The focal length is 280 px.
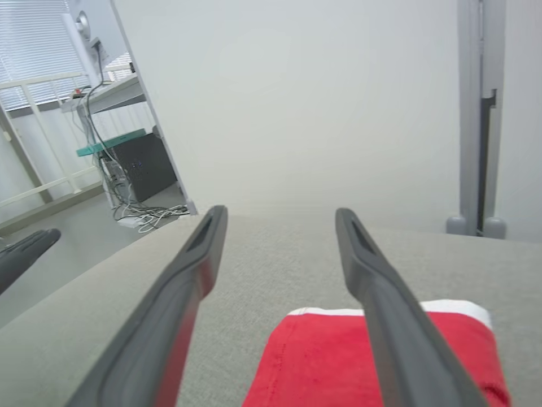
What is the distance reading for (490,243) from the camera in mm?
320

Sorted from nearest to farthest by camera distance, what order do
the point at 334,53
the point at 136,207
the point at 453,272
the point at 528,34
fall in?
1. the point at 453,272
2. the point at 528,34
3. the point at 334,53
4. the point at 136,207

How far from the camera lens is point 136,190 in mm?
2186

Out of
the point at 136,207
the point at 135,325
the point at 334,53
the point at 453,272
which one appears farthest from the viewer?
the point at 136,207

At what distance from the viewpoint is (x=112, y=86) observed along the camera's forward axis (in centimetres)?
109.3

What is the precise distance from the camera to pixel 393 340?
2.38 inches

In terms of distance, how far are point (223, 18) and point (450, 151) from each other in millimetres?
637

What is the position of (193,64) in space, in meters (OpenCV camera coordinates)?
(-0.234, -0.421, 0.839)

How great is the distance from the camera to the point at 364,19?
52.5 centimetres

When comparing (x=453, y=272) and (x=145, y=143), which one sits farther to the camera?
(x=145, y=143)

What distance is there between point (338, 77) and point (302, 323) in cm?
55.2

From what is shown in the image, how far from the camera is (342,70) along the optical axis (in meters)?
0.593

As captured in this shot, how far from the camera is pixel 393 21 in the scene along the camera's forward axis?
1.635ft

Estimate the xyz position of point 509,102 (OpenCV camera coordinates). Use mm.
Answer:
(418, -178, 450)

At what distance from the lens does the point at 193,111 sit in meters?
0.934

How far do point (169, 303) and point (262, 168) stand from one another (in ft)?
2.652

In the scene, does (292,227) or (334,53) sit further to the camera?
(334,53)

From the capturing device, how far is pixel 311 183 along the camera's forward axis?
780mm

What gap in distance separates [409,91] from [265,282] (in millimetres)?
471

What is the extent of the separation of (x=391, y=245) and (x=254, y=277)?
0.185 m

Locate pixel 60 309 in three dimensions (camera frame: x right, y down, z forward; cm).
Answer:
(-31.6, 15.9, 42.0)

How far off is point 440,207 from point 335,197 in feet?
0.838

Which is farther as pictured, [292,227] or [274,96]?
[274,96]
